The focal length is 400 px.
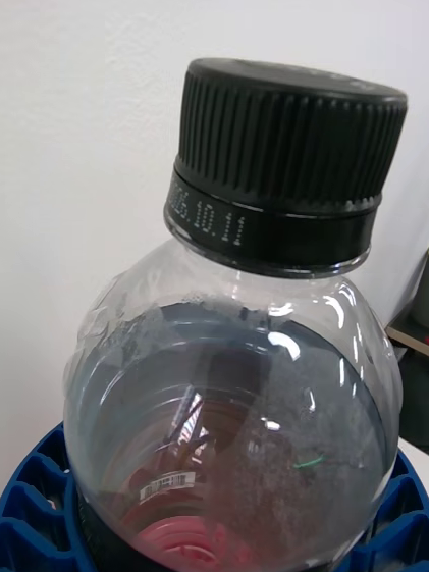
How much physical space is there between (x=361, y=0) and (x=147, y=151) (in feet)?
0.866

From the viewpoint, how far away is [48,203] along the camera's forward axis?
0.193 m

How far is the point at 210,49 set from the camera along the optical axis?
230 mm

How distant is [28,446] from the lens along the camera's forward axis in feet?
0.817

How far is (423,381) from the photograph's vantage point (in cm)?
230.2

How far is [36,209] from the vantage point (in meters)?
0.189

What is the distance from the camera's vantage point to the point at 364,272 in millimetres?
724

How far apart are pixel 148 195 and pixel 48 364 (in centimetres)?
11.6

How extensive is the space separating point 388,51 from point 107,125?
0.372 metres

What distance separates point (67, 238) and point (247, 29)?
173 millimetres

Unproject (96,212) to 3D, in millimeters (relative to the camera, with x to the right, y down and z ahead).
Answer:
(-64, -40, 217)

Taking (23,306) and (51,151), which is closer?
(51,151)

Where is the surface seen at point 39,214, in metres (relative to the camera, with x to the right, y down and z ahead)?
(-0.084, -0.034, 0.192)

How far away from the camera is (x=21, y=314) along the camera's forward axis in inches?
8.17

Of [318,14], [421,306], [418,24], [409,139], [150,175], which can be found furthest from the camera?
[421,306]

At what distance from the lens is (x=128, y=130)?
21.1 centimetres

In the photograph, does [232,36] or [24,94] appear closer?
[24,94]

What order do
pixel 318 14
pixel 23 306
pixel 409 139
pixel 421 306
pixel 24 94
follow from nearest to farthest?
1. pixel 24 94
2. pixel 23 306
3. pixel 318 14
4. pixel 409 139
5. pixel 421 306

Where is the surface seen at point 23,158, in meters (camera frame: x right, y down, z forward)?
(-0.084, -0.056, 0.175)

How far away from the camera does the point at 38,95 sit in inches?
6.63

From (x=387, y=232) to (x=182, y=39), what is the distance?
635 mm

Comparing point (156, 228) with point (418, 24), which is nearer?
point (156, 228)

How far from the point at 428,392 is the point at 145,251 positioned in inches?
94.28
